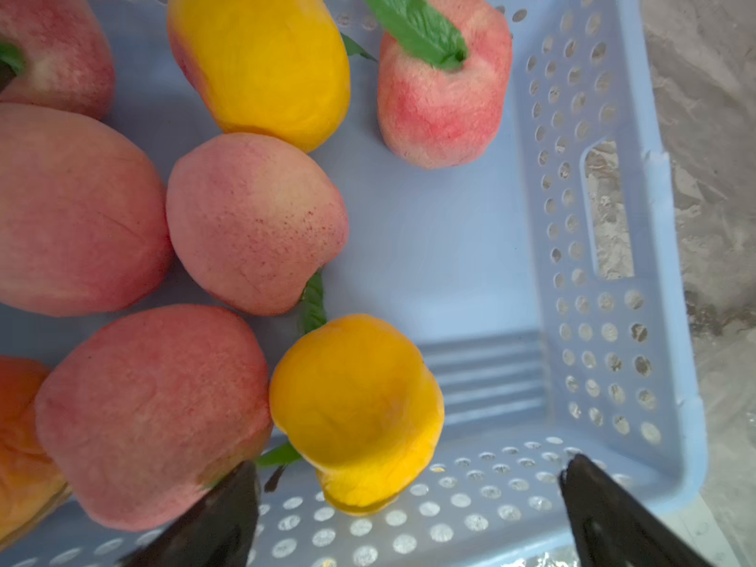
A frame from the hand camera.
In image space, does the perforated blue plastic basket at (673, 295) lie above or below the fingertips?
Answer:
above
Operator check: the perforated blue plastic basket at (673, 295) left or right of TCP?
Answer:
right
